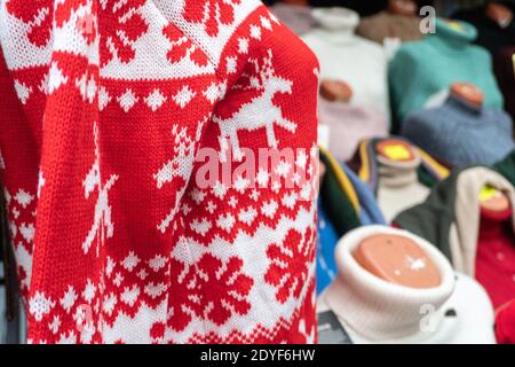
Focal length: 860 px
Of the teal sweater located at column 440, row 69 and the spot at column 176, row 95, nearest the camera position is the spot at column 176, row 95.
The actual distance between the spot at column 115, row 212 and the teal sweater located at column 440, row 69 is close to 1858mm.
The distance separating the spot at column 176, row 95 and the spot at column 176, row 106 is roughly 13mm.
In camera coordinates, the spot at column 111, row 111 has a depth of 1117mm.
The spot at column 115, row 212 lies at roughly 1151mm from the camera.
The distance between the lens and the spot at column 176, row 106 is 1124mm.
